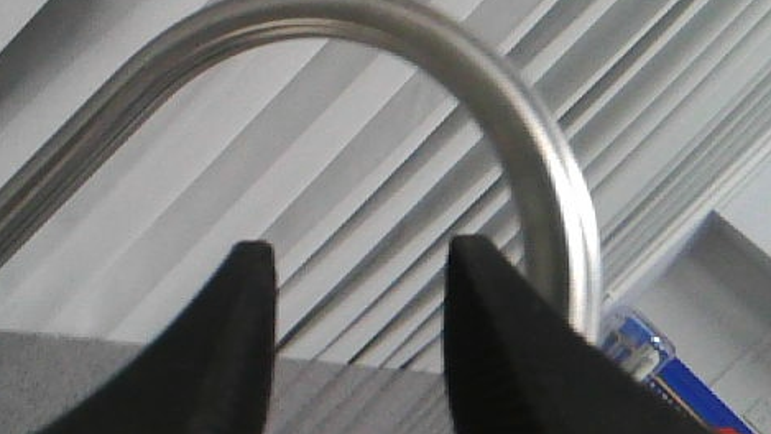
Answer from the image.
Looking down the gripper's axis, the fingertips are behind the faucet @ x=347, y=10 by 7.1 in.
